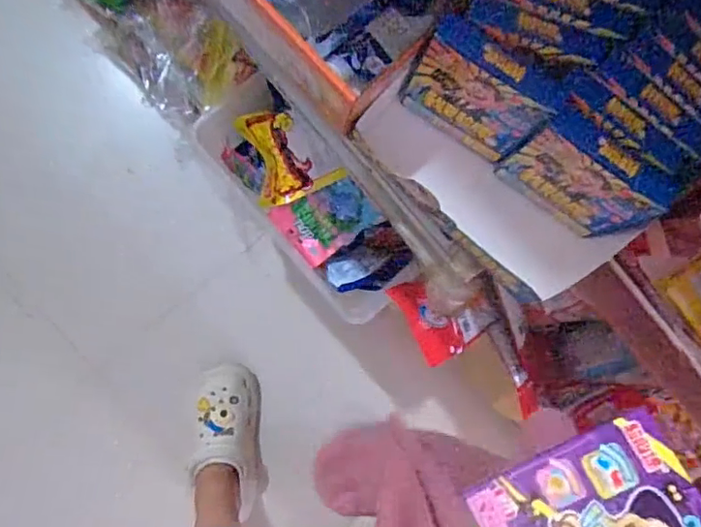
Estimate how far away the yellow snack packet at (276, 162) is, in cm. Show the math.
Endpoints: (260, 111), (293, 201)
True span ≈ 11.0 cm
Span in the image = √((293 - 260)² + (201 - 111)²) = 96 px
Focal length ≈ 550 px
Distance from the camera = focal length × true span / span in the image = 550 × 11.0 / 96 = 63.0 cm
